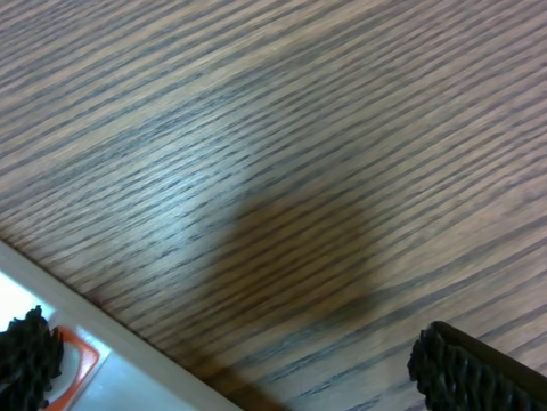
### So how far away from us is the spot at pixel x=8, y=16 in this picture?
4.8 in

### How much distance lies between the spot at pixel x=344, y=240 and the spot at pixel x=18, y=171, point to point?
4.5 in

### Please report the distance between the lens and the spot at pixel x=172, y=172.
4.9 in

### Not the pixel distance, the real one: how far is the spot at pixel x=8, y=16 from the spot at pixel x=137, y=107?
2.2 in

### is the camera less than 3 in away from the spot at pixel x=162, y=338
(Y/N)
N

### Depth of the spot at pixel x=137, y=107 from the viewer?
4.9 in

